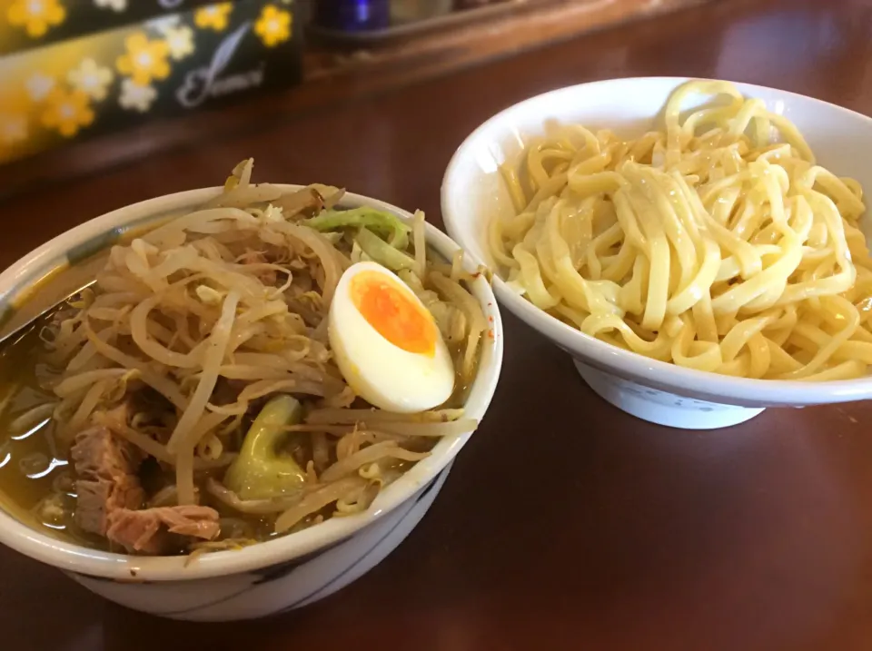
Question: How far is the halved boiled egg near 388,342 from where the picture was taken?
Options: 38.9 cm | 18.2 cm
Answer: 38.9 cm

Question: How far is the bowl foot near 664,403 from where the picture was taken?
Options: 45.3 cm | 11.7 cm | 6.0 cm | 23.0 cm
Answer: 45.3 cm

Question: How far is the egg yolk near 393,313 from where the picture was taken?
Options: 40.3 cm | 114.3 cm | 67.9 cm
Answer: 40.3 cm

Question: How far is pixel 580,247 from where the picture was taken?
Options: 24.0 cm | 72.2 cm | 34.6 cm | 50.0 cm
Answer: 50.0 cm

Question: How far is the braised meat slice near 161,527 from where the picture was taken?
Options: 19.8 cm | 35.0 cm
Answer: 35.0 cm

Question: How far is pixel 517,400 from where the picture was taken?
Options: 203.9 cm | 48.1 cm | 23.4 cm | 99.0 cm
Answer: 48.1 cm

